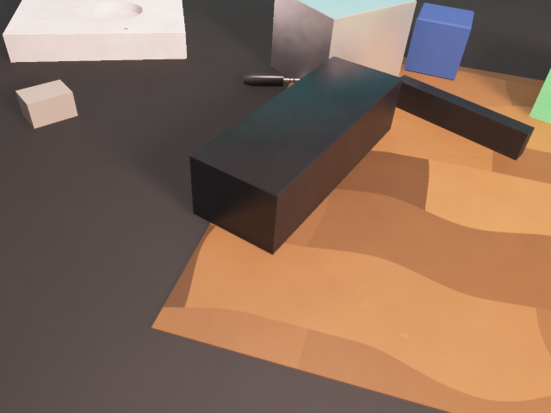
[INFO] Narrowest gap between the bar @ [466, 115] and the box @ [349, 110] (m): 0.033
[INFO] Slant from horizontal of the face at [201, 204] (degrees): 90
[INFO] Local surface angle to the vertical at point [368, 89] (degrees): 90
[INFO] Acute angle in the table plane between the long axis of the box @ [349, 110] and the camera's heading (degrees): 30
